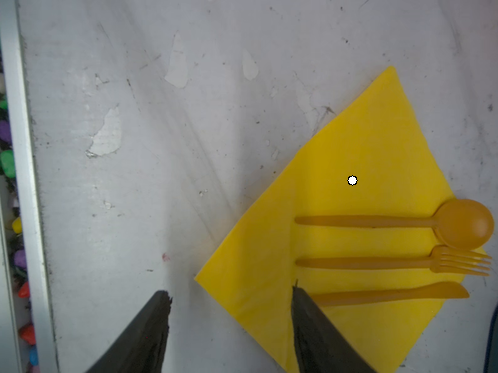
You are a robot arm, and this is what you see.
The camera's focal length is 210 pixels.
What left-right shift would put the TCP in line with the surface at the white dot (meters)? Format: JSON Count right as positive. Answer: {"right_m": 0.10}
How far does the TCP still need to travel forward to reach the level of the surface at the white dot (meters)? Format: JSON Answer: {"result_m": 0.08}
